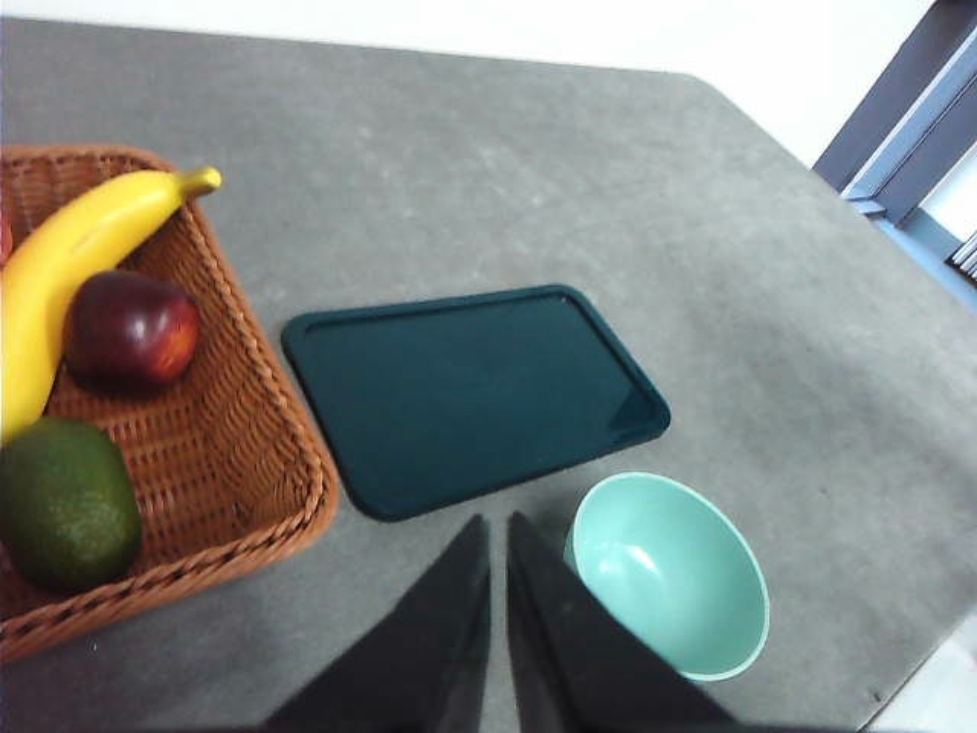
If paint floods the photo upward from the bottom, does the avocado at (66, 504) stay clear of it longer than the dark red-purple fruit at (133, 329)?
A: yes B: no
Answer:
B
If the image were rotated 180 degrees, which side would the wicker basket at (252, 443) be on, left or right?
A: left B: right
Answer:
B
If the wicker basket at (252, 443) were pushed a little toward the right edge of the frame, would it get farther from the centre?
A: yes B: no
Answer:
B
